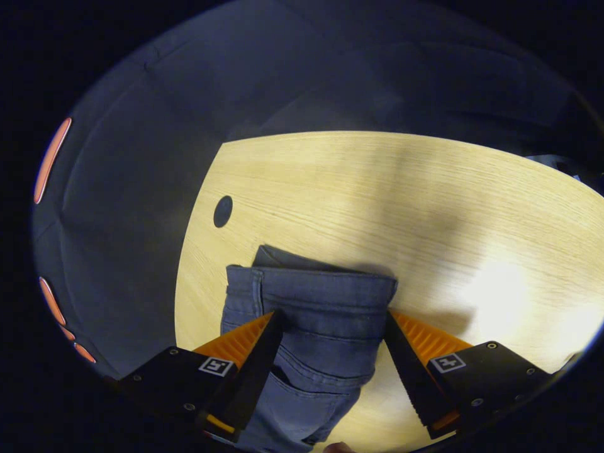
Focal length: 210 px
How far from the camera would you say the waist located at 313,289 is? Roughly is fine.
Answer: Maybe 148 millimeters.
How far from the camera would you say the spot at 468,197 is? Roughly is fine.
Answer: Maybe 126 millimeters.
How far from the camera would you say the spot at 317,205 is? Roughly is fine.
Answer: Maybe 216 millimeters.
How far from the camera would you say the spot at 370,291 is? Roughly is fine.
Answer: Maybe 129 millimeters.
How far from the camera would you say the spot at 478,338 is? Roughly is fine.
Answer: Maybe 85 millimeters.
